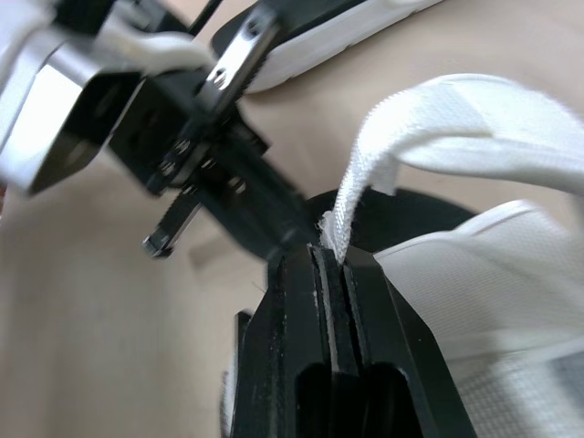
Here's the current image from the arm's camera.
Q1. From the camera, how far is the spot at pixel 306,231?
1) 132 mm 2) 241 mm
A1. 1

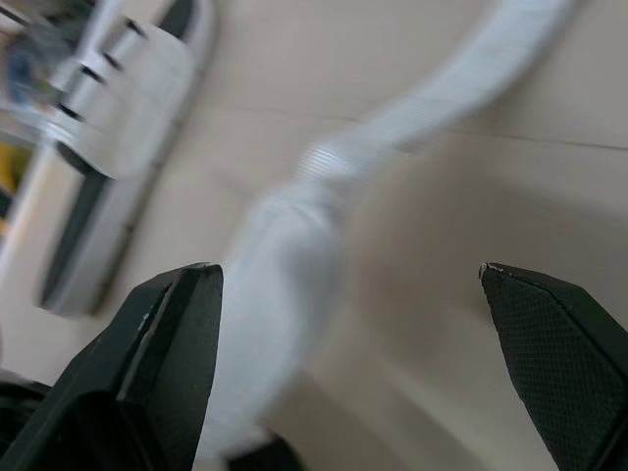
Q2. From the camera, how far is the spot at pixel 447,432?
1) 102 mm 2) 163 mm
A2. 1

